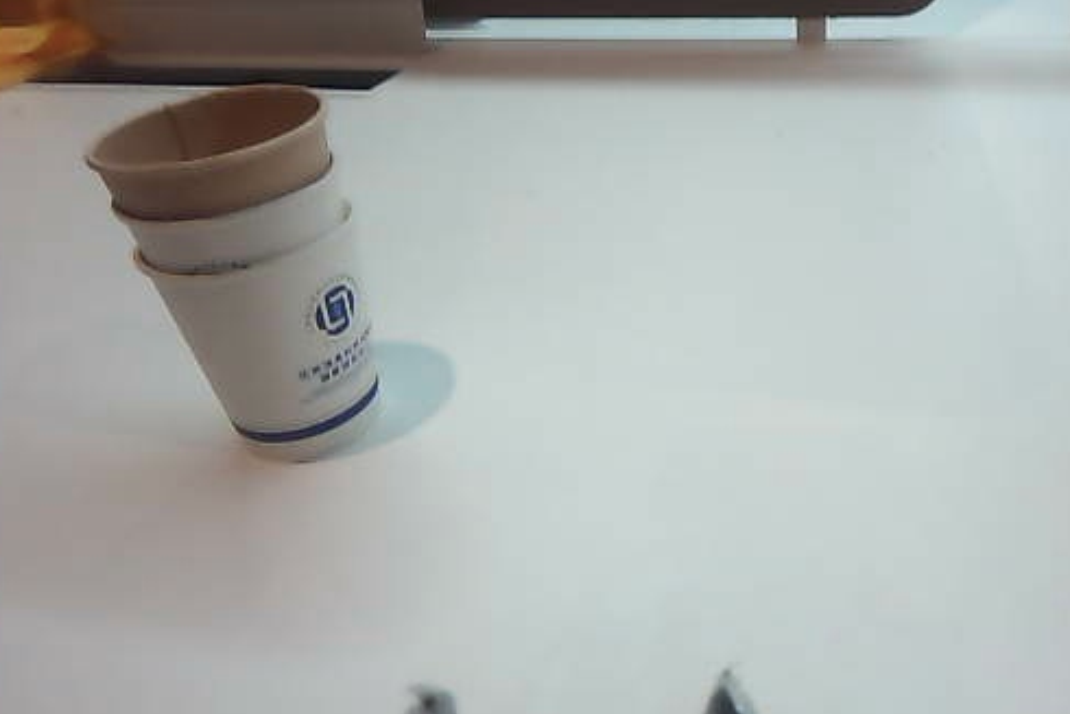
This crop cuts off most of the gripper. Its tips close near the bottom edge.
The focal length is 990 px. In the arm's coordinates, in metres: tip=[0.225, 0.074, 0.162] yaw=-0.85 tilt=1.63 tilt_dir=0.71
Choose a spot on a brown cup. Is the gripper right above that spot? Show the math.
Brown cup: pixel (245, 127)
Spot straight below the gripper: below the image
Gap right in the image ~ -0.158 m
Gap up in the image ~ 0.287 m
Image right, in the arm's axes = (cos(yaw), sin(yaw)) = (cos(-0.85), sin(-0.85)) = (0.660, -0.751)
Image up, in the arm's axes = (-sin(yaw), cos(yaw)) = (0.751, 0.660)
Move = gap right * image right + gap up * image up = -0.158 * (0.660, -0.751) + 0.287 * (0.751, 0.660) = (0.111, 0.308) m
New position = tip + move = (0.225, 0.074) + (0.111, 0.308) = (0.336, 0.382) m
Distance to move = sqrt(0.111**2 + 0.308**2) = 0.327 m
Lined up (within 0.02 m)? 0.327 >= 0.02, so no
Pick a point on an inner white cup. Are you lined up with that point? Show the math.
Inner white cup: pixel (256, 234)
Spot straight below the gripper: below the image
Gap right in the image ~ -0.136 m
Gap up in the image ~ 0.227 m
Image right, in the arm's axes = (cos(yaw), sin(yaw)) = (cos(-0.85), sin(-0.85)) = (0.660, -0.751)
Image up, in the arm's axes = (-sin(yaw), cos(yaw)) = (0.751, 0.660)
Move = gap right * image right + gap up * image up = -0.136 * (0.660, -0.751) + 0.227 * (0.751, 0.660) = (0.081, 0.252) m
New position = tip + move = (0.225, 0.074) + (0.081, 0.252) = (0.306, 0.326) m
Distance to move = sqrt(0.081**2 + 0.252**2) = 0.265 m
Lined up (within 0.02 m)? 0.265 >= 0.02, so no
